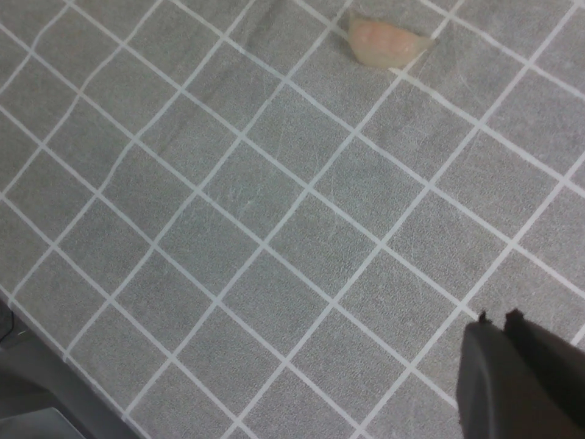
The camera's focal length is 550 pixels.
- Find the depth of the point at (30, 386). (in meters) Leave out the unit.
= 0.538
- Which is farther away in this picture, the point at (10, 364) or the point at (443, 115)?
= point at (10, 364)
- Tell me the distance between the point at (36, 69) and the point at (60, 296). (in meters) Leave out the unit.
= 0.141
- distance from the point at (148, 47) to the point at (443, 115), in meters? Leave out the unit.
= 0.174
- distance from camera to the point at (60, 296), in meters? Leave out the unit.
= 0.309
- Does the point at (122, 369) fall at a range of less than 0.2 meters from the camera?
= nope
